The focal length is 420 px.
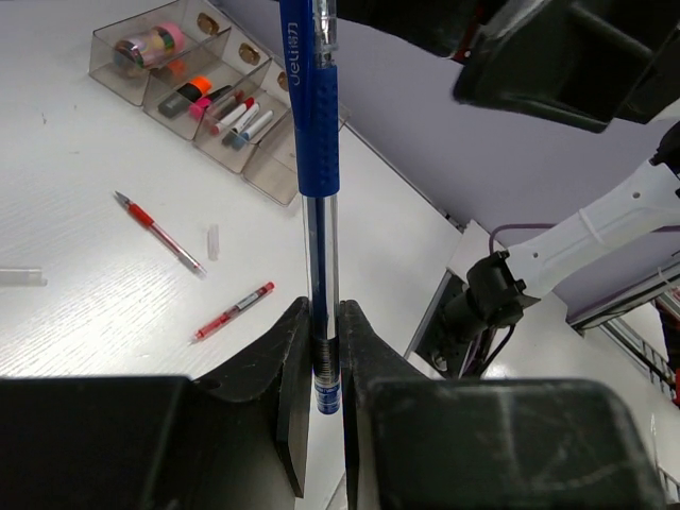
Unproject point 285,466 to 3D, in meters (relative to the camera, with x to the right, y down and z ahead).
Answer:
(-0.011, 0.040, 0.080)

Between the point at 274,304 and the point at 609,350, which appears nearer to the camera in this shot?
the point at 274,304

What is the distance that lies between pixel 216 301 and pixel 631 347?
902 mm

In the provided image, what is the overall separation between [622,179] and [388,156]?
41.6 cm

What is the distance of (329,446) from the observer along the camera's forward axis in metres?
0.427

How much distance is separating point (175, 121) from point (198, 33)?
23.3cm

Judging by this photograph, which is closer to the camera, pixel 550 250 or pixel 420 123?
pixel 550 250

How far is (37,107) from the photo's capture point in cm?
46.7

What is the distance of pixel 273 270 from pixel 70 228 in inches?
8.55

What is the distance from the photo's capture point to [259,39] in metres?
0.845

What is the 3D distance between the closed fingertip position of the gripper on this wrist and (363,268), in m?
0.455

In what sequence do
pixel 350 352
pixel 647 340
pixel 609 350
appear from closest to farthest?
pixel 350 352 < pixel 609 350 < pixel 647 340

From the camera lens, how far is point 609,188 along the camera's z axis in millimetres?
708

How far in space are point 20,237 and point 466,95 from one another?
0.440 meters

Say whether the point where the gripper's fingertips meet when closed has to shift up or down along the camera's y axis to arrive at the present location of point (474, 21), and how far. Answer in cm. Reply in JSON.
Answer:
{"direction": "up", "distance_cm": 10.5}

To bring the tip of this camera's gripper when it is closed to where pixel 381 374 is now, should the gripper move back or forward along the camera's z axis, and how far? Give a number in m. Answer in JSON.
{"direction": "back", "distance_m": 0.069}

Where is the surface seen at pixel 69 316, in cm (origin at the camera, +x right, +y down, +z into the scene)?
(-24.4, 4.9, 36.7)

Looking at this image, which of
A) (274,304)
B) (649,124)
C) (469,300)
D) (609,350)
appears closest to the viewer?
(274,304)

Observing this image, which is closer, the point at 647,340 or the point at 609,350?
the point at 609,350

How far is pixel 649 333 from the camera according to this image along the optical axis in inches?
39.39

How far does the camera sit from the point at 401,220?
2.360 feet

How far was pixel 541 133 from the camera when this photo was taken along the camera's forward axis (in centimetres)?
71.1

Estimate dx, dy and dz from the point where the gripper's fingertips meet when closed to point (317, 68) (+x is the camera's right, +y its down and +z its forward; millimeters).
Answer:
(0, -56, -63)

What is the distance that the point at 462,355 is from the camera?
60.5 centimetres

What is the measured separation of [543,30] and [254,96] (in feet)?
2.216

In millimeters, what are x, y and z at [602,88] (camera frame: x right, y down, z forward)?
(78, -52, 124)

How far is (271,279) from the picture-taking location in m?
0.505
